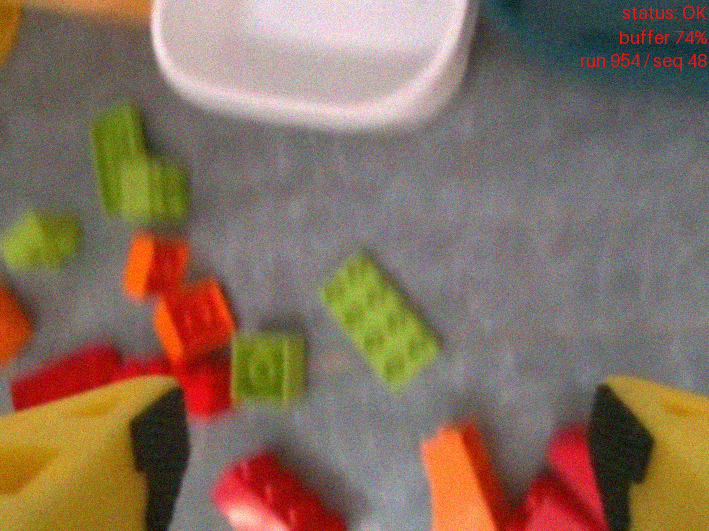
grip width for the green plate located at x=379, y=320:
0.036 m
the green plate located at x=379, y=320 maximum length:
0.065 m
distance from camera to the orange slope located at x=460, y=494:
0.256 m
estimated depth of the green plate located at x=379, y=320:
0.302 m
